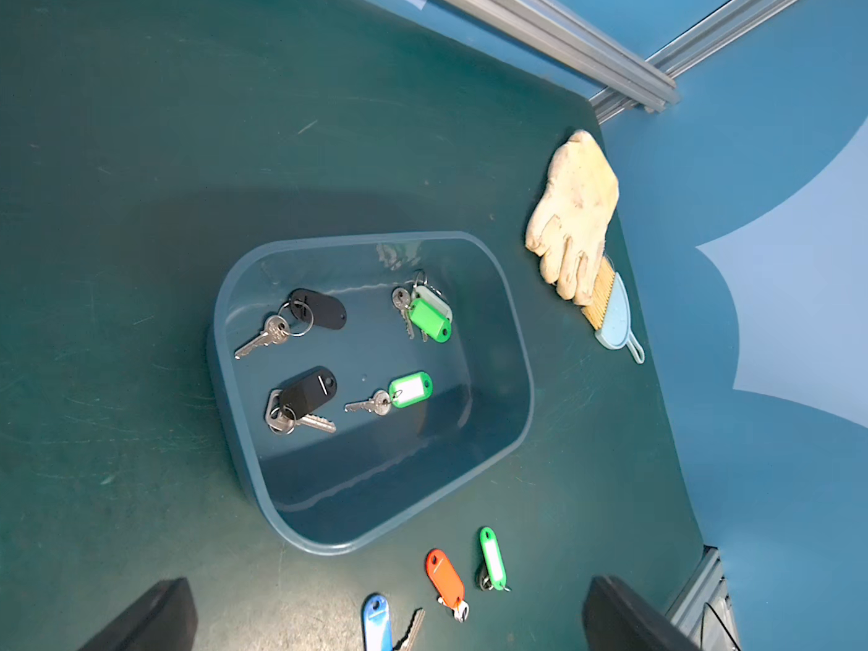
(1) Of the two ends of the x-interval covering the black-tagged key at (324, 305) and the green-tagged key at (493, 577), which, right or left, is set by the black-tagged key at (324, 305)?
Solution: Left
(2) If I put my fingers on the left side of the black-tagged key at (324, 305), from the camera's view, are they between the black-tagged key at (324, 305) and the green-tagged key at (493, 577)?
Solution: No
